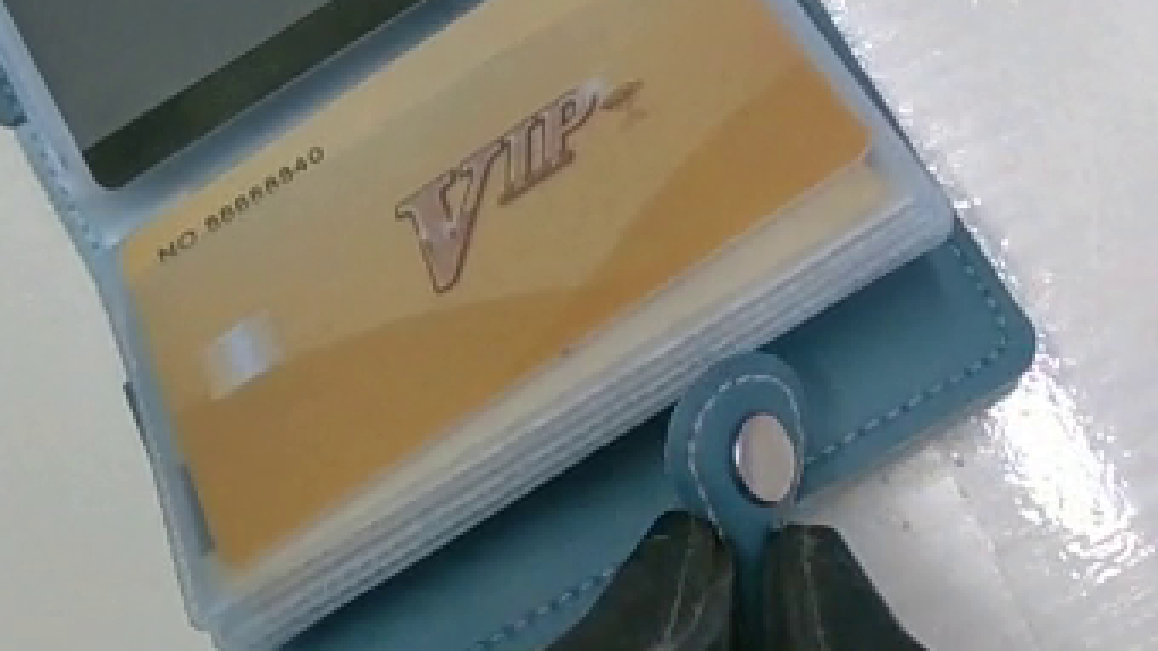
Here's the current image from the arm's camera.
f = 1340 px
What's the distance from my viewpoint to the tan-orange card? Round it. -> Roughly 0.15 metres.
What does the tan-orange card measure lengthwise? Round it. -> Roughly 0.08 metres.
